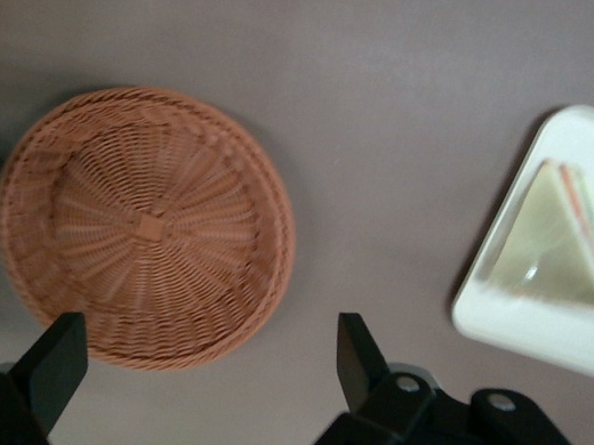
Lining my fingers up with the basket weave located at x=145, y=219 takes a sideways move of 9.4cm left.
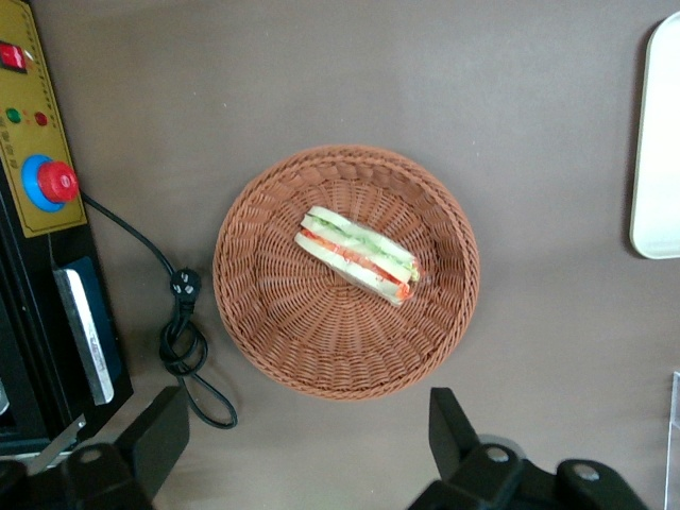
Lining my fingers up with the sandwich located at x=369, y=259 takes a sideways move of 3.9cm right.
